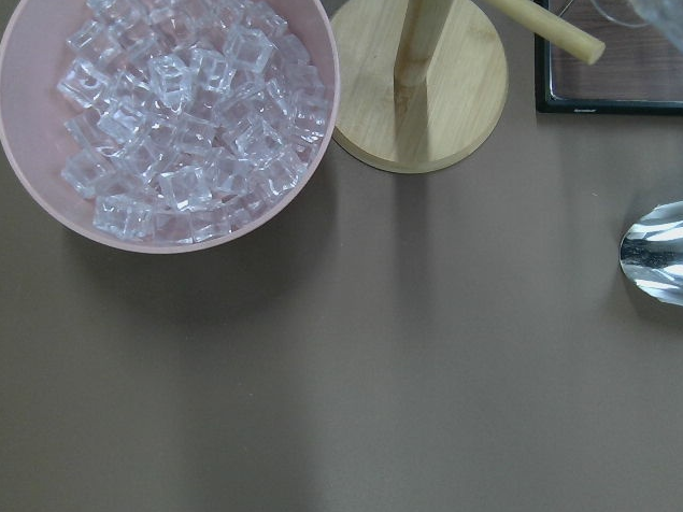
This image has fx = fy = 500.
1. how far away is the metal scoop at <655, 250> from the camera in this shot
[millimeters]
Roughly 371 mm.
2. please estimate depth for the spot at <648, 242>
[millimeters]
Roughly 373 mm.
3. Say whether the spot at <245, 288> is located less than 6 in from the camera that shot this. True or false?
False.
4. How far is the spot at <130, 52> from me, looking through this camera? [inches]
Roughly 13.2 in.
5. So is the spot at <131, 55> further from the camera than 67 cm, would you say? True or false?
False.
